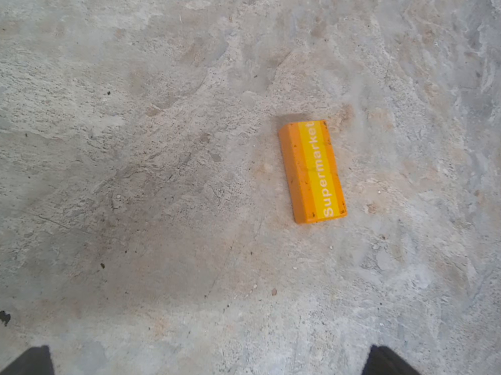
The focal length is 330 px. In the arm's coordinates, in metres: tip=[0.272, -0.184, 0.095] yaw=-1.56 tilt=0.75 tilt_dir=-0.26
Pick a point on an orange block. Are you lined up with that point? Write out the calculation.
Orange block: pixel (312, 171)
Going straight down, the gripper lands at: (163, 317)
Offset right in the picture ~ 0.086 m
Offset up in the picture ~ 0.075 m
Picture right, in the arm's axes = (cos(yaw), sin(yaw)) = (cos(-1.56), sin(-1.56)) = (0.011, -1.000)
Picture up, in the arm's axes = (-sin(yaw), cos(yaw)) = (1.000, 0.011)
Move = offset right * picture right + offset up * picture up = 0.086 * (0.011, -1.000) + 0.075 * (1.000, 0.011) = (0.076, -0.085) m
Target = tip + move = (0.272, -0.184) + (0.076, -0.085) = (0.348, -0.269) m
Length of the move = sqrt(0.076**2 + (-0.085)**2) = 0.114 m
Lined up (within 0.02 m)? 0.114 >= 0.02, so no
